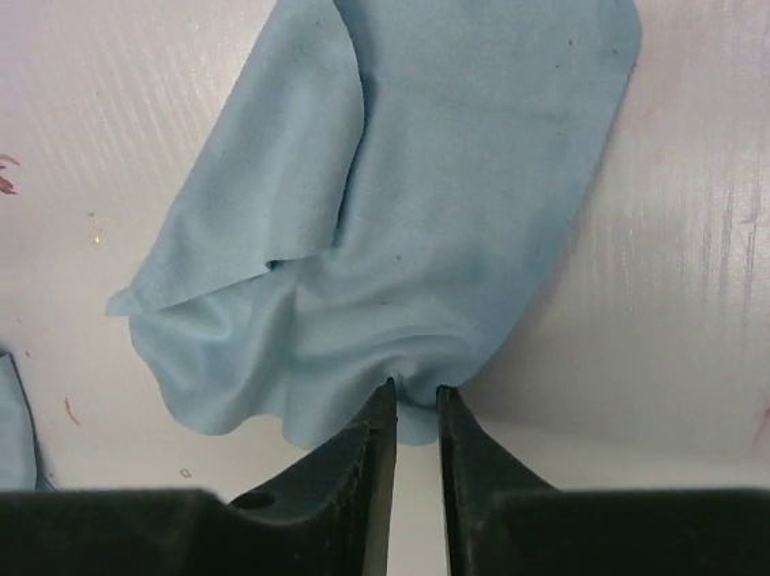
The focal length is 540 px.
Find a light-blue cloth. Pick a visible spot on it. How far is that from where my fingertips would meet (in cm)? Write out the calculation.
Where the fingertips would meet: at (417, 400), depth ~ 14.9 cm
Light-blue cloth: at (374, 211), depth ~ 12.9 cm
Forward = object depth - fingertip depth = 12.9 - 14.9 = -2.0 cm
Right of the fingertips ~ -1.0 cm
Down from the fingertips ~ -4.8 cm
Total distance = sqrt(forward**2 + right**2 + down**2) = sqrt((-2.0)**2 + (-1.0)**2 + (-4.8)**2) = 5.3 cm
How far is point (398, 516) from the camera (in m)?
0.177
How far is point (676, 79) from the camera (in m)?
0.104
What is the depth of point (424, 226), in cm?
12.8
